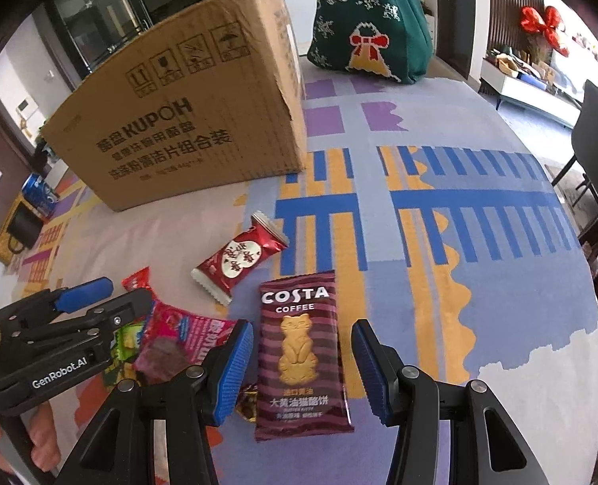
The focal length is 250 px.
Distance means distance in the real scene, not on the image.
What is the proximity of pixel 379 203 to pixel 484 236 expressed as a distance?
3.25 inches

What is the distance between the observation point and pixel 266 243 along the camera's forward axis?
150 mm

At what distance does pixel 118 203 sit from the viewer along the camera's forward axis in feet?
0.710

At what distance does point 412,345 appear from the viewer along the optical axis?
11.6cm

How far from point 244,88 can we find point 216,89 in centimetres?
1.7

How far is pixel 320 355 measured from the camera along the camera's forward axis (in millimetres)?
108

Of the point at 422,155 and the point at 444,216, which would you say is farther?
the point at 422,155

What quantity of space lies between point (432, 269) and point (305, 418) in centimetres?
11.2

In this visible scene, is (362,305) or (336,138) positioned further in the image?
(336,138)

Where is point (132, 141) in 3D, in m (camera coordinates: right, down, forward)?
(-0.132, -0.083, 0.150)

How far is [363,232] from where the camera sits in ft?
0.519

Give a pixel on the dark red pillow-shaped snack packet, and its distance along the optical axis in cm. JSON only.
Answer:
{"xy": [240, 258], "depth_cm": 14.5}

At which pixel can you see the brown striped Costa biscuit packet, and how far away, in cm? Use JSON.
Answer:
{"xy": [302, 362], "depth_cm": 10.7}

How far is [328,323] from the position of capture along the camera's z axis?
4.69 inches

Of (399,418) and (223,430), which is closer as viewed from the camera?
(399,418)

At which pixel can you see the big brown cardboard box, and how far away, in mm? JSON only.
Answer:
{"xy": [187, 117], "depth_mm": 140}

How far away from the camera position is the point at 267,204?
18.7cm

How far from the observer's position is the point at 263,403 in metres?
0.096

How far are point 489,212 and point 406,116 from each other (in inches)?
5.41

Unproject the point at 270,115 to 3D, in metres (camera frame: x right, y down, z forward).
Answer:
(-0.018, -0.083, 0.144)
